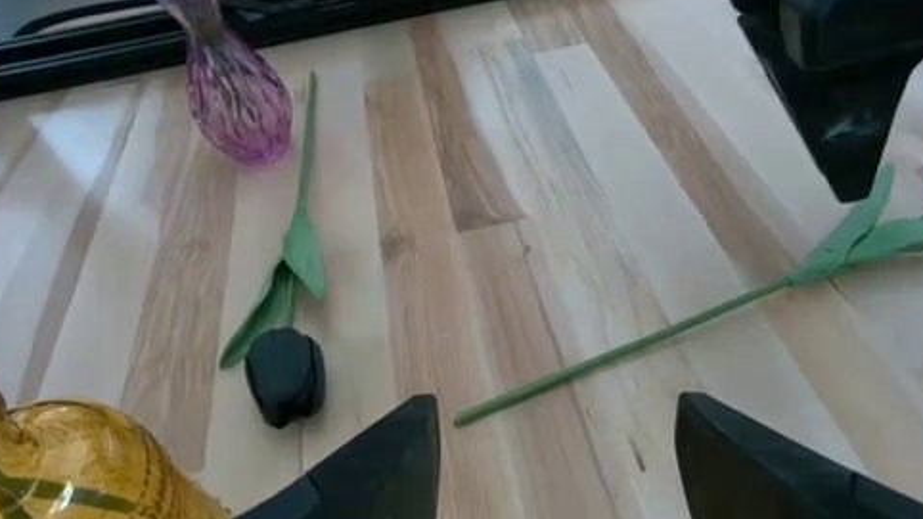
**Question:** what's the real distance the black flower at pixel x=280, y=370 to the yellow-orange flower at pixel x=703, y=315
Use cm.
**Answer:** Just about 19.2 cm.

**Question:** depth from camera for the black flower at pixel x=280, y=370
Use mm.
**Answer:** That's 264 mm.

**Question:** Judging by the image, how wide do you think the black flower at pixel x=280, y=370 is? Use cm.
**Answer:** Somewhere near 3.2 cm.

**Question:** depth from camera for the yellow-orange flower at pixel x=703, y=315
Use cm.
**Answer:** I'd estimate 29.0 cm.

